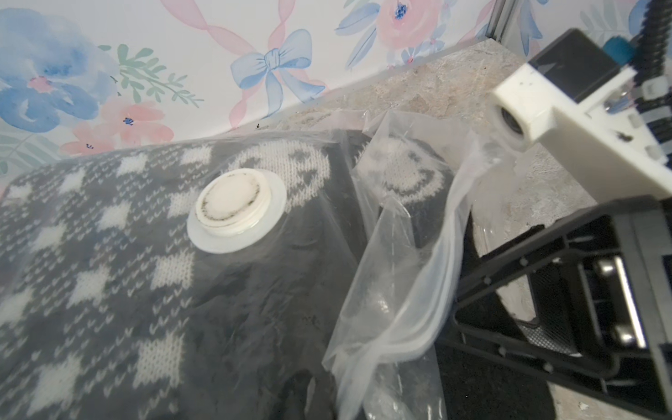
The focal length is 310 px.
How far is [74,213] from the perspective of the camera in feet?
0.611

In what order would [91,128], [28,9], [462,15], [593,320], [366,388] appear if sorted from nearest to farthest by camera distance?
[366,388] < [593,320] < [28,9] < [91,128] < [462,15]

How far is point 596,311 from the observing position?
0.401 feet

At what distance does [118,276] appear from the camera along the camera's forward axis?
15.9 centimetres

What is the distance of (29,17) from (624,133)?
0.542m

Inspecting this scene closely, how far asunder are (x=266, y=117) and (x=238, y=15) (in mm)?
162

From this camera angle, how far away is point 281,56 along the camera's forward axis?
50.7 cm

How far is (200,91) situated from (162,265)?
1.306 ft

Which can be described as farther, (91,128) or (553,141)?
(91,128)

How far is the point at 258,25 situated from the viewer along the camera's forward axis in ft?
1.510

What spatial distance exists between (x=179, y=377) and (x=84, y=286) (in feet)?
0.251

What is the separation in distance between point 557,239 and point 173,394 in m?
0.172

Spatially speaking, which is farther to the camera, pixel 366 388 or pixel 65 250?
pixel 65 250

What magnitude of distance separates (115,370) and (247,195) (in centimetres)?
9.3

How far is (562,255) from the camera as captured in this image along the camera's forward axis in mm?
133

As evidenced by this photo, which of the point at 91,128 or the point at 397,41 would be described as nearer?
the point at 91,128

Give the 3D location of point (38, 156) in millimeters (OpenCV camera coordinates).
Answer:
(-422, -71, 436)

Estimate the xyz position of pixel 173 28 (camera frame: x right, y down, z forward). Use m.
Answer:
(-0.218, -0.228, 0.413)

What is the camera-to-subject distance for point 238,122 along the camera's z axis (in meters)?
0.546

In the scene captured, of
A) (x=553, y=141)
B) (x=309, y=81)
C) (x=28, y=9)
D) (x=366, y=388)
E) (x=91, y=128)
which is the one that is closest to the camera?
(x=366, y=388)

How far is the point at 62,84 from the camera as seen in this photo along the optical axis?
39.6 cm

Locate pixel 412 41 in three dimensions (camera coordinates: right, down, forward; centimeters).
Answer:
(15.2, -31.5, 61.1)

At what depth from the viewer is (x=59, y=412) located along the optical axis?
0.122m
